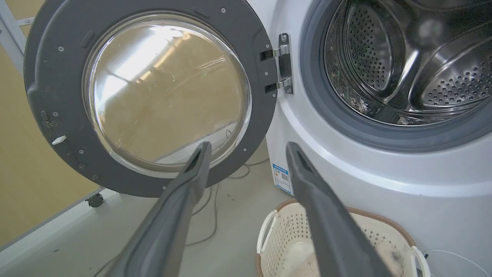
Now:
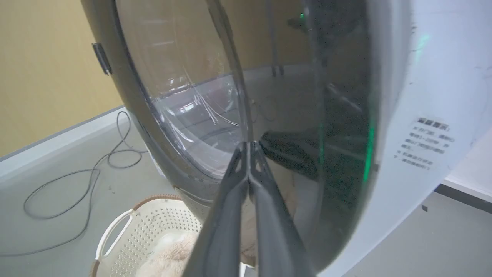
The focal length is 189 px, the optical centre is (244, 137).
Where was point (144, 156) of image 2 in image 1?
[252, 168]
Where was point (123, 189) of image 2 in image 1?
[241, 197]
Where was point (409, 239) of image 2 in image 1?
out of view
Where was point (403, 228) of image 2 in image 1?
out of view
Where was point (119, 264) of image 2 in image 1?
[266, 263]
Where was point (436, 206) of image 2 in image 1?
out of view
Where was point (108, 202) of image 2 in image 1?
[231, 208]
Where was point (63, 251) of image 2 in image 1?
[200, 248]
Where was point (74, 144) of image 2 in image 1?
hidden
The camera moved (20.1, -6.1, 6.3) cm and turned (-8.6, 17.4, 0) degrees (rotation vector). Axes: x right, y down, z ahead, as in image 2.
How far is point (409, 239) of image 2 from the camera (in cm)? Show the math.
Match in image 1: out of view, so can't triangulate
Depth by eye ≈ 53.1 cm
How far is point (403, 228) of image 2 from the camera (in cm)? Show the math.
Match in image 1: out of view, so can't triangulate
Depth by eye ≈ 55.7 cm
